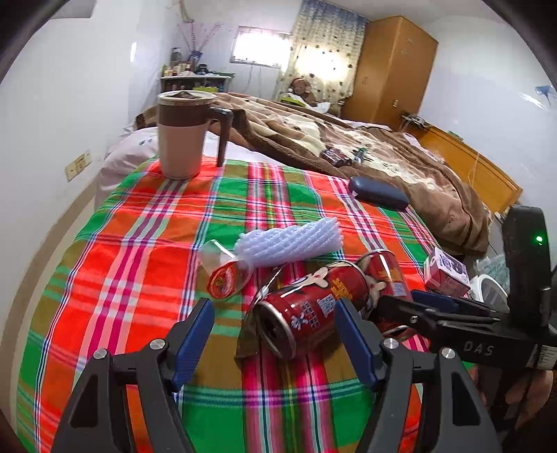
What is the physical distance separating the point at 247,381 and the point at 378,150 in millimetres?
1322

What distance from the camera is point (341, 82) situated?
6.354ft

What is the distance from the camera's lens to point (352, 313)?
0.318ft

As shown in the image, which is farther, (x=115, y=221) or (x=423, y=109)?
(x=423, y=109)

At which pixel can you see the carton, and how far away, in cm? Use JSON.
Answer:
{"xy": [447, 273], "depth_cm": 21.0}

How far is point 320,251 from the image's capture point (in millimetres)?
209

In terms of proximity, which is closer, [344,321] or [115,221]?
[344,321]

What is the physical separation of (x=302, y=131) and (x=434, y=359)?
98.5cm

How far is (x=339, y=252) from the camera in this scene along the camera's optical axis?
0.804ft

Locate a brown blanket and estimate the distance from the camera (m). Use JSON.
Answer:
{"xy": [348, 139], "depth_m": 1.093}

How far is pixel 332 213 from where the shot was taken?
12.24 inches

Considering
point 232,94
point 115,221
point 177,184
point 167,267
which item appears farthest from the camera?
point 232,94

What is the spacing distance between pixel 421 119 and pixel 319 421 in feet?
7.620

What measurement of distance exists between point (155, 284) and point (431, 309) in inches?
8.62

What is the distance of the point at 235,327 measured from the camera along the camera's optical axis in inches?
6.29

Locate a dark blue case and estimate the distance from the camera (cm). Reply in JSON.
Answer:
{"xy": [379, 193], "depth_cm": 37.0}

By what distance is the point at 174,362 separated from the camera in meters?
0.065

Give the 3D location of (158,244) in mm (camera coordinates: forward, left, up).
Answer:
(199, 122, 1)

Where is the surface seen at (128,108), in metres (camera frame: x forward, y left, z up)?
(1.092, 1.125, 1.043)

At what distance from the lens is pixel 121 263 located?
0.560 feet
